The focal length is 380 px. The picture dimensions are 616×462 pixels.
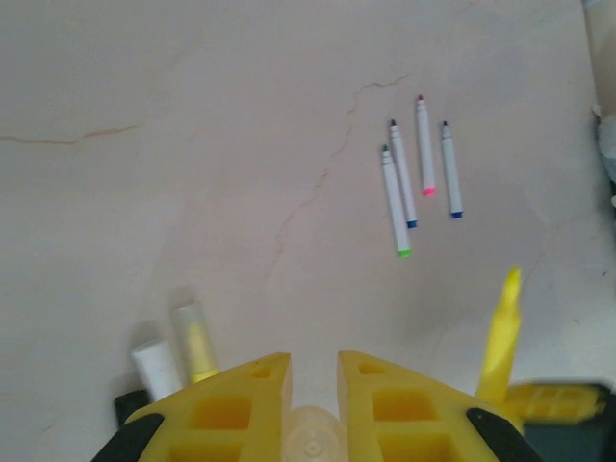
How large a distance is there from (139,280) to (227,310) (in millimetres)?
51

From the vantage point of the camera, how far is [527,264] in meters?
0.394

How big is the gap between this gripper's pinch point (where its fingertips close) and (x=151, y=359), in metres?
0.120

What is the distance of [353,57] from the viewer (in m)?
0.292

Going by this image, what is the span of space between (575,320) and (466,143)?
0.260m

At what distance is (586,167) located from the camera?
19.69 inches

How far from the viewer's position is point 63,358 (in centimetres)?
17.2

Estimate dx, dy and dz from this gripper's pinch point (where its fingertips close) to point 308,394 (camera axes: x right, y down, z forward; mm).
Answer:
(-2, 68, 144)

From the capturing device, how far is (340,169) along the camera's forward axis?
272 mm

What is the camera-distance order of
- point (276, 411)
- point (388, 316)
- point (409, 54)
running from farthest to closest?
point (409, 54)
point (388, 316)
point (276, 411)

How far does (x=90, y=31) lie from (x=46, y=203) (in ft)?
0.304

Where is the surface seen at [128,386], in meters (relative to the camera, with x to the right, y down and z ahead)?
(-0.089, 0.077, 0.185)

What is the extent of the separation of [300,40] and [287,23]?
0.047 ft

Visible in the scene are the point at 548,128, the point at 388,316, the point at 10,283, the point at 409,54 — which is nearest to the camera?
the point at 10,283

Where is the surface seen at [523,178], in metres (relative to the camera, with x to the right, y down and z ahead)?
(0.233, -0.056, 0.409)

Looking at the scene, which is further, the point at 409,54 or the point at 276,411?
the point at 409,54

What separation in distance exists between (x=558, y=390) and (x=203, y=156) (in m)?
0.241

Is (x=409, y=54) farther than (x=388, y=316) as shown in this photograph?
Yes

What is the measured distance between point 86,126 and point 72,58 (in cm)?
3.5

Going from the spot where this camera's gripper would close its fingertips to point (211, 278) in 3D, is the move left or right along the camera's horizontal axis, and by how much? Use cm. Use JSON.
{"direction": "left", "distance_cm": 5.6}

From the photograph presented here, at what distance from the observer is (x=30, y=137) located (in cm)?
17.5

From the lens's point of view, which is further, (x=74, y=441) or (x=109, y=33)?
(x=109, y=33)

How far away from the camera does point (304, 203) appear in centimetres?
25.3

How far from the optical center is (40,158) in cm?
17.6

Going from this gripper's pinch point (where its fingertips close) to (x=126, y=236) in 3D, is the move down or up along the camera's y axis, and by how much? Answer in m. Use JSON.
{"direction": "up", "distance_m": 0.032}

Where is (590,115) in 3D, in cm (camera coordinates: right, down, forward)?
(39.8, -16.1, 52.8)

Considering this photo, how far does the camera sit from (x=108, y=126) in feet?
0.633
